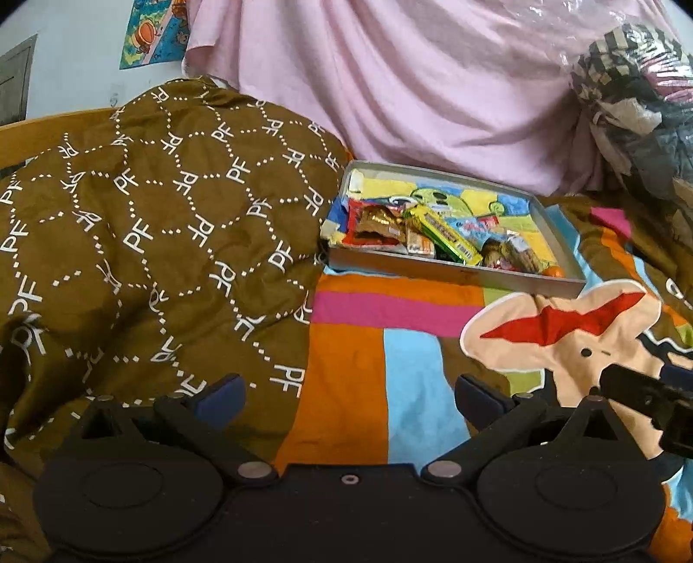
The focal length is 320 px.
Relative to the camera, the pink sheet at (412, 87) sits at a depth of 21 inches.
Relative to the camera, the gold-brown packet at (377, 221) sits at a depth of 16 inches.
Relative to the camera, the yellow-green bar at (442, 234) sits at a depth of 15 inches.
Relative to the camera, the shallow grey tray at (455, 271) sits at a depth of 14 inches.
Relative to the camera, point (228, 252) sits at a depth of 12 inches.
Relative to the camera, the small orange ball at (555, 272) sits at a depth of 14 inches.
